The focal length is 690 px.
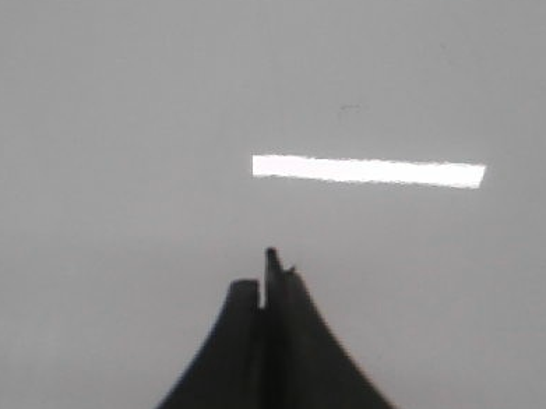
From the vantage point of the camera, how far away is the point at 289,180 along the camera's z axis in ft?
1.068

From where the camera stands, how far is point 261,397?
90 mm

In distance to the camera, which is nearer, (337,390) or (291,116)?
(337,390)

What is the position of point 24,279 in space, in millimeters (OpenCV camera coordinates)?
(-119, 36, 331)

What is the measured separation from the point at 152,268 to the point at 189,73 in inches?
3.76

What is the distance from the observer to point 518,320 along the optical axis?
1.040 ft

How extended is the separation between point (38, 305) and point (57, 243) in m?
0.030

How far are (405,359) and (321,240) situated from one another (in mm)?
64

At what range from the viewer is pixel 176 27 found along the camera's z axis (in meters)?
0.333

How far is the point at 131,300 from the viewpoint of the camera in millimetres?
328

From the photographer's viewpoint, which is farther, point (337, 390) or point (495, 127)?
point (495, 127)

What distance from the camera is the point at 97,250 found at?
1.081ft

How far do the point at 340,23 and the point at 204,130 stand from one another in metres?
0.084

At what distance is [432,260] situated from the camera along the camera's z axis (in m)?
0.320

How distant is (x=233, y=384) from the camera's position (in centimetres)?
8.3

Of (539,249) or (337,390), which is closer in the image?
(337,390)

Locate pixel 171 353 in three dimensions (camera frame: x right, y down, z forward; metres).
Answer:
(-0.047, 0.069, 0.326)

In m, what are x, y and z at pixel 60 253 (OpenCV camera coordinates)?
(-0.101, 0.023, 0.331)

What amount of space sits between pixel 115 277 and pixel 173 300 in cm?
3.0

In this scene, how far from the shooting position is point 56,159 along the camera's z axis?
0.333 metres

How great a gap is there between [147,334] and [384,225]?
4.78 inches
